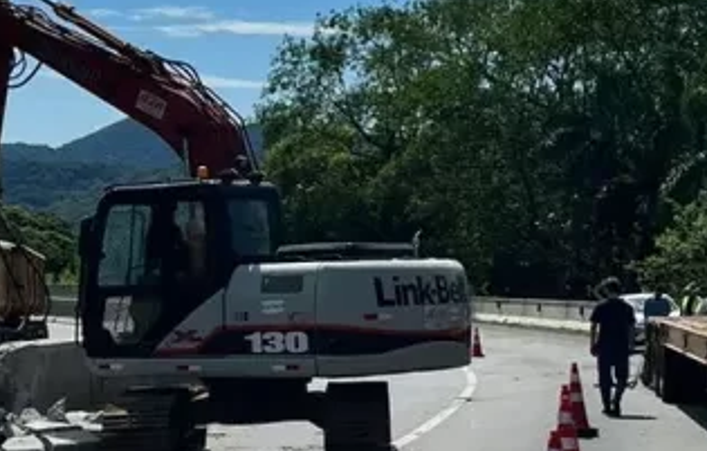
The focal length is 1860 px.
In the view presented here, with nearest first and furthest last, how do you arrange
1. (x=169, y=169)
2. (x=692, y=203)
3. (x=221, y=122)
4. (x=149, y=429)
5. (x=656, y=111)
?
(x=149, y=429)
(x=221, y=122)
(x=169, y=169)
(x=692, y=203)
(x=656, y=111)

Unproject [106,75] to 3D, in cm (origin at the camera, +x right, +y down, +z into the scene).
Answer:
(-272, -165, 2044)

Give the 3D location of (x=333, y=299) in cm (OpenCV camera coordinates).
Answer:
(-18, 67, 1690)

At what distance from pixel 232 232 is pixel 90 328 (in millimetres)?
1594

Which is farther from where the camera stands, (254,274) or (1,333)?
(1,333)

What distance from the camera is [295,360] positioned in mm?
16856

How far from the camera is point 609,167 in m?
71.4

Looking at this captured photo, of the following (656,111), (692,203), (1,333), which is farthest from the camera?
(656,111)

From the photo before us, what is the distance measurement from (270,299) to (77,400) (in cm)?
674

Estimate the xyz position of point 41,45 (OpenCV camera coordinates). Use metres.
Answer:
(-3.41, -1.96, 20.30)

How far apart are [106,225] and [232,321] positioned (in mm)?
1494

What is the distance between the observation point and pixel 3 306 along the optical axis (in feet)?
122

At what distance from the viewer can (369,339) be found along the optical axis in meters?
16.9

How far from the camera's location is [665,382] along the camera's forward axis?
84.8ft

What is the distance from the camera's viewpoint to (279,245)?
58.7ft

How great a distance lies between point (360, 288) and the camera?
17.0 meters

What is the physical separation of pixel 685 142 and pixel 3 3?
165 feet

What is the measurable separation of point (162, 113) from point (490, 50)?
2310 inches

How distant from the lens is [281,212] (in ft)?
60.6

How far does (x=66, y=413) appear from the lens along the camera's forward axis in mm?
19859

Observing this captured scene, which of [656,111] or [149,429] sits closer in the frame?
[149,429]

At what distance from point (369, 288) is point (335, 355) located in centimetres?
70
